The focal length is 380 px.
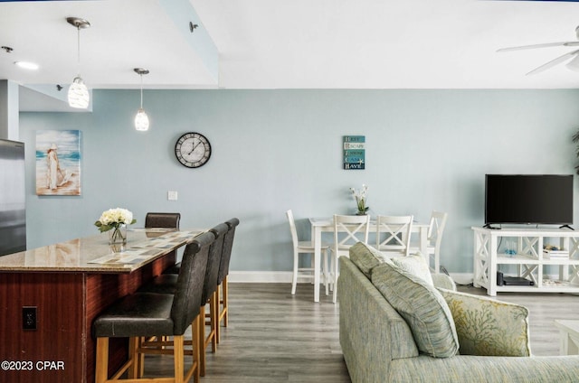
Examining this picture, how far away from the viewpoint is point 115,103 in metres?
5.13

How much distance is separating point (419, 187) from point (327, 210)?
127cm

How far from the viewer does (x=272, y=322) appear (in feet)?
11.7

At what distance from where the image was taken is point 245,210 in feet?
16.9

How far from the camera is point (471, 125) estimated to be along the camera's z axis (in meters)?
5.09

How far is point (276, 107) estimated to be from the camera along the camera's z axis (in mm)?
5125

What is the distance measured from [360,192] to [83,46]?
3.53 metres

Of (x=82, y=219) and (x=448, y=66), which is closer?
(x=448, y=66)

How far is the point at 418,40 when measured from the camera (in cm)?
343

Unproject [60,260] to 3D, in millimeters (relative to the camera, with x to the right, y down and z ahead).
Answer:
(-1228, 371, 2051)

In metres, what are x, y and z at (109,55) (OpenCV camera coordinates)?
(-1.43, -1.08, 3.05)

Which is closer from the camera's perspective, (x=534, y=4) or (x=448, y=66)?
(x=534, y=4)

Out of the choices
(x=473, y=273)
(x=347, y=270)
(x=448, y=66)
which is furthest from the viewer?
(x=473, y=273)

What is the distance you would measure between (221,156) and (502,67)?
349 cm

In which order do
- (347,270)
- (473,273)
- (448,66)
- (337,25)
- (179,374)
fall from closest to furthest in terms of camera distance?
(179,374)
(347,270)
(337,25)
(448,66)
(473,273)

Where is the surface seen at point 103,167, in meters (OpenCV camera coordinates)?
(-2.49, -0.32, 5.13)

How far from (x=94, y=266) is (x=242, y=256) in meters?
3.27

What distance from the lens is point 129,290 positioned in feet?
8.85

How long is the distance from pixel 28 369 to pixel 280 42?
3.02 meters

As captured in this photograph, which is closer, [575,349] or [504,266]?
[575,349]

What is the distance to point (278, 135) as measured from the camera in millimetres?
5129

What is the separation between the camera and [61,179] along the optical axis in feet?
16.8

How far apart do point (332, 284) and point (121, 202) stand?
299 cm
